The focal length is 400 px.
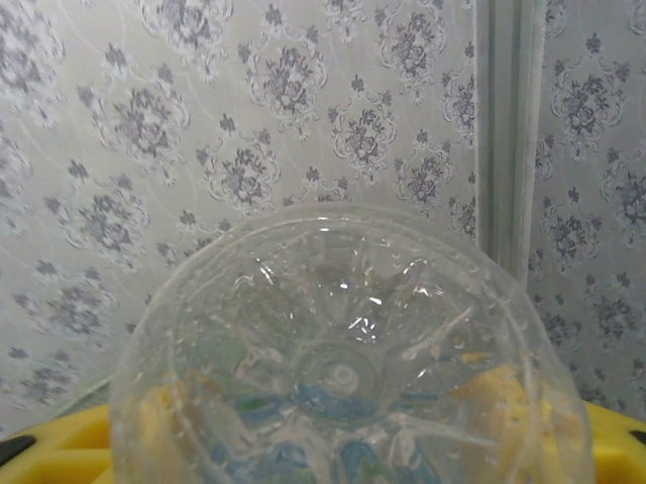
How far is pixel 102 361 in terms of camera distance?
0.365 metres

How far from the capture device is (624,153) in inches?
12.03

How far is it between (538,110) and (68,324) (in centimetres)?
46.5

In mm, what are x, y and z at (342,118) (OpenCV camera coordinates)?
(16, -109, 346)

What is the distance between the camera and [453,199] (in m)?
0.431

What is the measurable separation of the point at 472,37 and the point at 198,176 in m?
0.276

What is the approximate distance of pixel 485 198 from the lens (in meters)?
0.436

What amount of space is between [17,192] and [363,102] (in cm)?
27.9

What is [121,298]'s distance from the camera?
34.6 centimetres

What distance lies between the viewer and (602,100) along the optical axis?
30.5 cm

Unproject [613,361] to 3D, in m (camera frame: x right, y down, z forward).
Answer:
(0.291, 0.120, 0.394)

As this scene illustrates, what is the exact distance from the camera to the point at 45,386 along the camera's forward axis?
35.6 cm

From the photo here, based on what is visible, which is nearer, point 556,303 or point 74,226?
point 74,226

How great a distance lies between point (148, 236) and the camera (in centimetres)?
33.1

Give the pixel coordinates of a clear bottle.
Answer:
[343, 372]

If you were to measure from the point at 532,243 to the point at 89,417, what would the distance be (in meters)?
0.460

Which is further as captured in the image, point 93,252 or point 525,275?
point 525,275

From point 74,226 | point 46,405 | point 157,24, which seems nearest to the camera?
point 157,24
